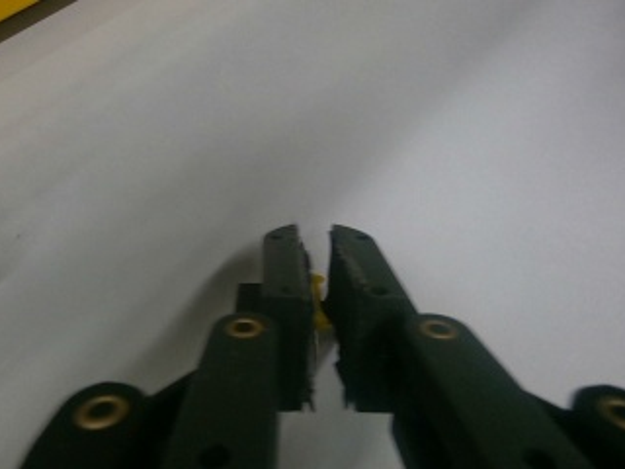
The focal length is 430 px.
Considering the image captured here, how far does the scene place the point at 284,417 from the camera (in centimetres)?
10.1

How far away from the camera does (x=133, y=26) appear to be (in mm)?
148

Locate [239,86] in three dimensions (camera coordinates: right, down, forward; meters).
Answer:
(-0.025, -0.050, 0.142)

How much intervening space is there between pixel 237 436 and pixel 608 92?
177 millimetres

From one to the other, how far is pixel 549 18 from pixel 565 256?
4.12 inches

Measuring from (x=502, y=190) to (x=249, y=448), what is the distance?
117mm

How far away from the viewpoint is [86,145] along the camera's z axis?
0.12m

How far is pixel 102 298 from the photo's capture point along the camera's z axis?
0.351ft

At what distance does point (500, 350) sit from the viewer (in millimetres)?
116

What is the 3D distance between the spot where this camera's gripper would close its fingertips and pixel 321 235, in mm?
10

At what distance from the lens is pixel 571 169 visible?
0.14 meters

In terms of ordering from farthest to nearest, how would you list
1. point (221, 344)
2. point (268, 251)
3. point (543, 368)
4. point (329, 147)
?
1. point (329, 147)
2. point (543, 368)
3. point (268, 251)
4. point (221, 344)

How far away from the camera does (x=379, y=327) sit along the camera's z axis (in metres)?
0.08

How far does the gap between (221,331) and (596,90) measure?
0.16m

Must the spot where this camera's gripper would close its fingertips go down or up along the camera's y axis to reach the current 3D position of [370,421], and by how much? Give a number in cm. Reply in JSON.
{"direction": "down", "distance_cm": 3.7}

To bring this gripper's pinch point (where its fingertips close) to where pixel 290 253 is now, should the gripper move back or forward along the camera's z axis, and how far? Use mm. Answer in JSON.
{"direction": "back", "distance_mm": 26}

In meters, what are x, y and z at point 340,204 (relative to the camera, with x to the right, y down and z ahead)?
(0.008, -0.009, 0.128)

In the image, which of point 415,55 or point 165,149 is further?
point 415,55

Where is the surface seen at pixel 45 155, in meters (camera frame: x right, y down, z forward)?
(-0.081, -0.024, 0.122)

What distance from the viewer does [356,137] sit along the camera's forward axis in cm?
13.9

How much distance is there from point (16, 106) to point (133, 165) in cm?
4.6

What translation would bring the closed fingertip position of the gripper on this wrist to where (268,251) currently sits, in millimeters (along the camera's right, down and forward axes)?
(-9, -4, -25)

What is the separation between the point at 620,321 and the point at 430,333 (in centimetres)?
8.5

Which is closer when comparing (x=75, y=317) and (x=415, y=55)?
(x=75, y=317)

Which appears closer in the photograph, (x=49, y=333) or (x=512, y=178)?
(x=49, y=333)

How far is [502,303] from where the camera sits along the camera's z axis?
0.12m

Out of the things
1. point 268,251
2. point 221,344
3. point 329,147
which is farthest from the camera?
point 329,147
